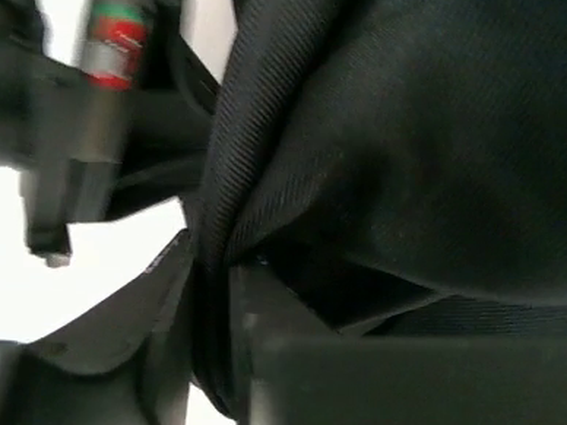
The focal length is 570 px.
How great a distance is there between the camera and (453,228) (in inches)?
5.24

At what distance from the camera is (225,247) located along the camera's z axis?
4.87 inches

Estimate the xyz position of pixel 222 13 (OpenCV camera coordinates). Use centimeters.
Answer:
(-2.5, -8.2, 23.0)

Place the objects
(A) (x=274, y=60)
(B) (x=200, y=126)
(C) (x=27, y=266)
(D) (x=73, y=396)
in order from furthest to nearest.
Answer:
1. (C) (x=27, y=266)
2. (B) (x=200, y=126)
3. (A) (x=274, y=60)
4. (D) (x=73, y=396)

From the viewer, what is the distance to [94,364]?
0.212 ft

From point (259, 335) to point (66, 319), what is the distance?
28.3 cm

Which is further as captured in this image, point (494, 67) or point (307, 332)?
point (494, 67)

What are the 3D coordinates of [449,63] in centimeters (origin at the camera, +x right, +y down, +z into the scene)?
(3.4, -3.0, 11.8)

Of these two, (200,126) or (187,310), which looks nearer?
(187,310)

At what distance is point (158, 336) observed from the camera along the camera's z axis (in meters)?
0.08

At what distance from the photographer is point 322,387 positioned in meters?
0.03

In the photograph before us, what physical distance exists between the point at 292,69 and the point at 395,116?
0.083ft

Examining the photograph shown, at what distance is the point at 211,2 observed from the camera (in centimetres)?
23.1

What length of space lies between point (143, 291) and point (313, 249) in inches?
1.97

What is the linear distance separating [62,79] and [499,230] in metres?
0.11

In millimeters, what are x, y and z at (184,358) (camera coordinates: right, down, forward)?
(-20, 30, 116)

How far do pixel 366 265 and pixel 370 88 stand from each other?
44mm

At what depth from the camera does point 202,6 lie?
0.766 ft

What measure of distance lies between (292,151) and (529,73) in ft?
0.17

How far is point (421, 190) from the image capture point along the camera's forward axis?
132 millimetres

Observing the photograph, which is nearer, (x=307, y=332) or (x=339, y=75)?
(x=307, y=332)

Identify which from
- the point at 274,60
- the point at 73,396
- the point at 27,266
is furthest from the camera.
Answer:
the point at 27,266

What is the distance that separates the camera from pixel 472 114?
0.12 m
